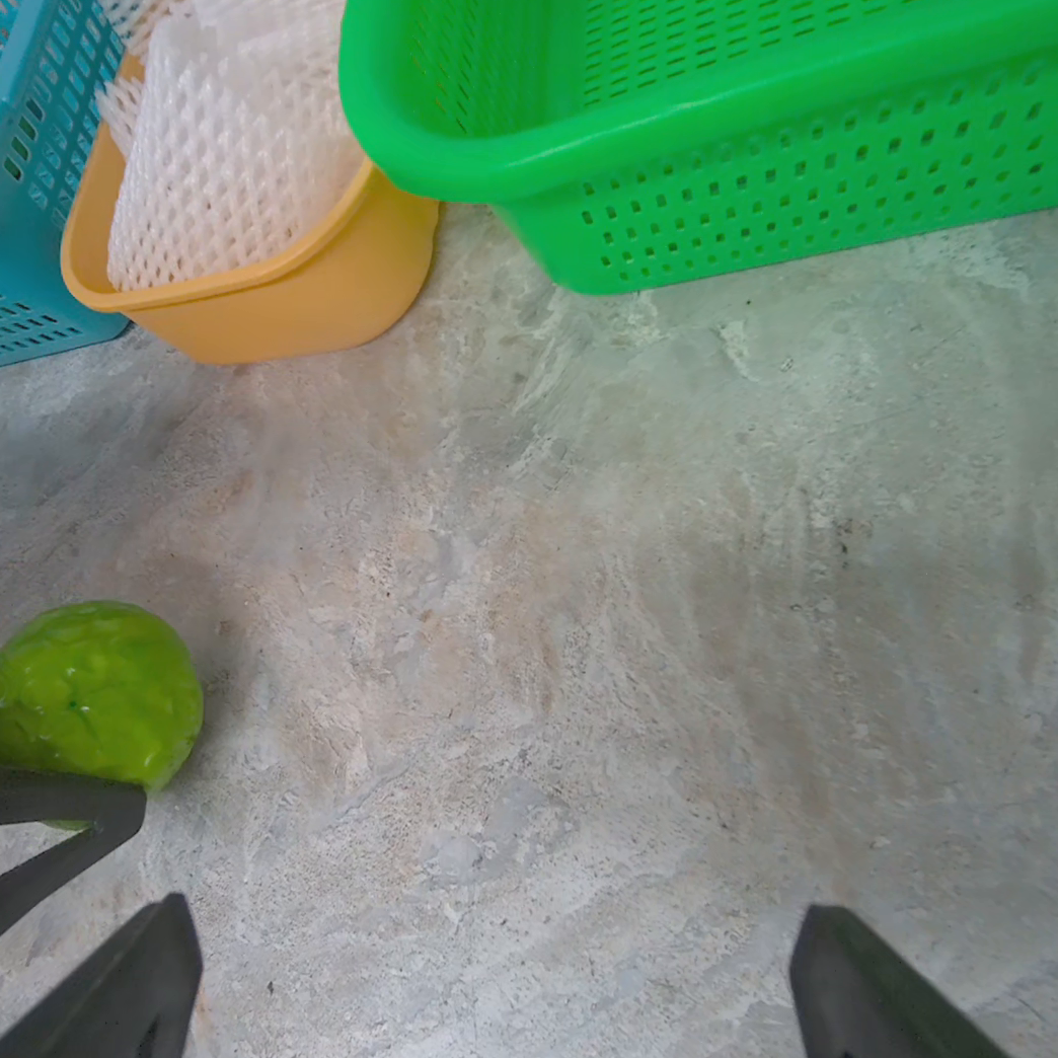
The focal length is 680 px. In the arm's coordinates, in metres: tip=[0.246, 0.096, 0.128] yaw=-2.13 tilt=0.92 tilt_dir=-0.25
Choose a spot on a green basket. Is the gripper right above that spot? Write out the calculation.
Green basket: pixel (706, 85)
Where the gripper would land: (651, 891)
Gap right in the image ≈ 0.045 m
Gap up in the image ≈ 0.159 m
Image right, in the arm's axes = (cos(yaw), sin(yaw)) = (cos(-2.13), sin(-2.13)) = (-0.531, -0.848)
Image up, in the arm's axes = (-sin(yaw), cos(yaw)) = (0.848, -0.531)
Move = gap right × image right + gap up × image up = 0.045 × (-0.531, -0.848) + 0.159 × (0.848, -0.531) = (0.111, -0.123) m
Target = tip + move = (0.246, 0.096) + (0.111, -0.123) = (0.357, -0.027) m
Length of the move = √(0.111² + (-0.123)²) = 0.166 m
Lined up (within 0.02 m)? 0.166 ≥ 0.02, so no
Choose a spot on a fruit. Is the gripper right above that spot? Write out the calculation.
Fruit: pixel (85, 701)
Where the gripper would land: (651, 891)
Gap right in the image ≈ -0.179 m
Gap up in the image ≈ 0.054 m
Image right, in the arm's axes = (cos(yaw), sin(yaw)) = (cos(-2.13), sin(-2.13)) = (-0.531, -0.848)
Image up, in the arm's axes = (-sin(yaw), cos(yaw)) = (0.848, -0.531)
Move = gap right × image right + gap up × image up = -0.179 × (-0.531, -0.848) + 0.054 × (0.848, -0.531) = (0.141, 0.123) m
Target = tip + move = (0.246, 0.096) + (0.141, 0.123) = (0.387, 0.219) m
Length of the move = √(0.141² + 0.123²) = 0.187 m
Lined up (within 0.02 m)? 0.187 ≥ 0.02, so no
